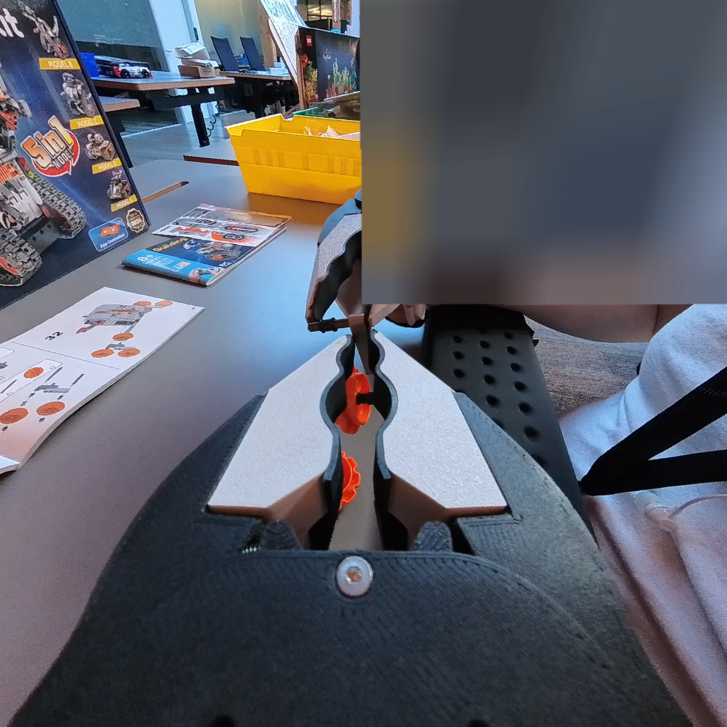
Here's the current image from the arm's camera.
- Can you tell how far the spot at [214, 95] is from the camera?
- About 248.8 centimeters.
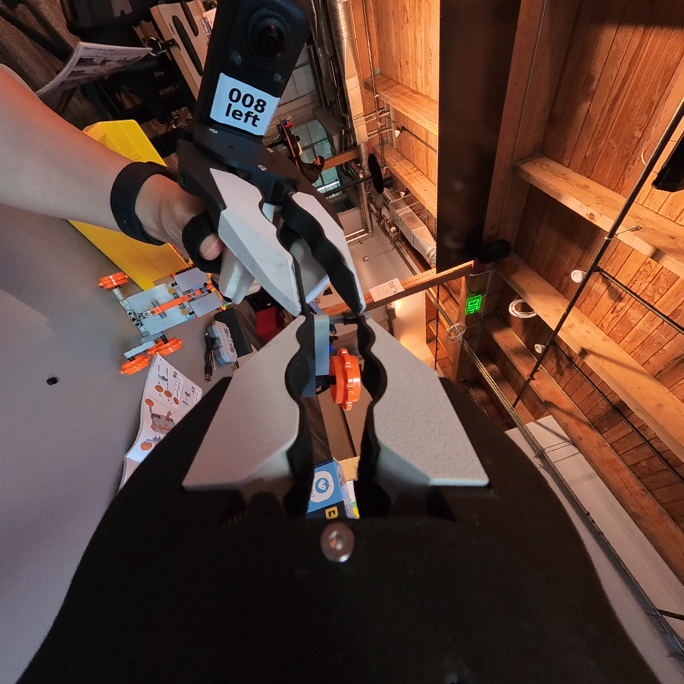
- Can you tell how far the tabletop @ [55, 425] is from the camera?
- About 30.1 centimeters.
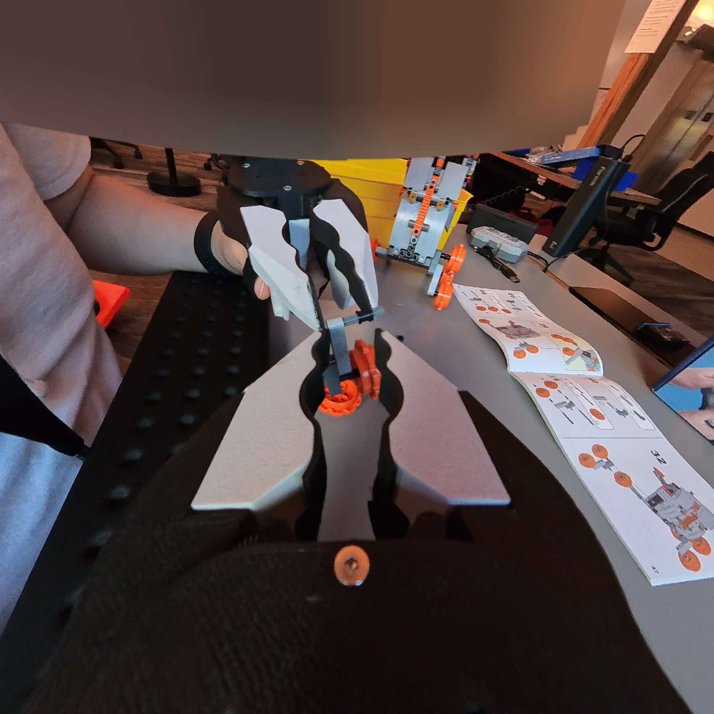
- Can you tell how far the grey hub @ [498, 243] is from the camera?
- About 55.7 centimeters.
